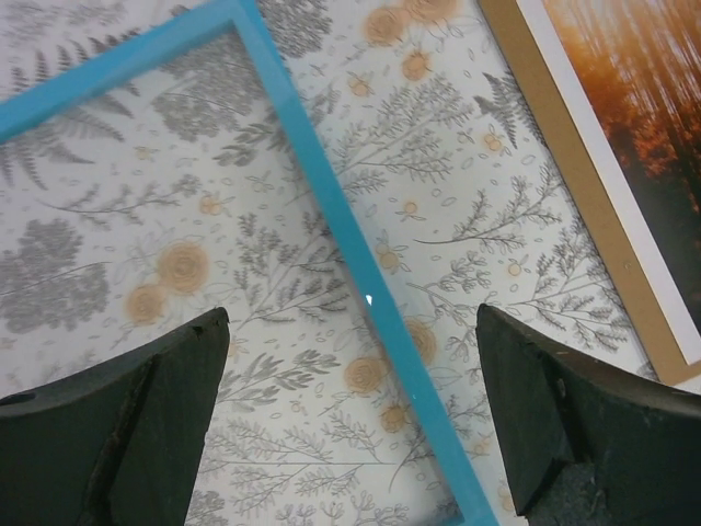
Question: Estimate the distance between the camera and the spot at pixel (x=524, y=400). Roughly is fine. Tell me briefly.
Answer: The depth is 4 in.

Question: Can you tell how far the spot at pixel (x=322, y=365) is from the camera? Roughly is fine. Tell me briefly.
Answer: Looks like 13 in.

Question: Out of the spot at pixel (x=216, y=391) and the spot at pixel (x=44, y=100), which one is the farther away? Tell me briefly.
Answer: That's the spot at pixel (x=44, y=100).

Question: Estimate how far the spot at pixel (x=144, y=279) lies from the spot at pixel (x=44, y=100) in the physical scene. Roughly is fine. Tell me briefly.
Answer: My estimate is 6 in.

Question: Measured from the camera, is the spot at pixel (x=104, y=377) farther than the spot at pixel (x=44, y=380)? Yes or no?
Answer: no

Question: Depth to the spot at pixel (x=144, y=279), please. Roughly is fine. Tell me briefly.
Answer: It's roughly 13 in from the lens.

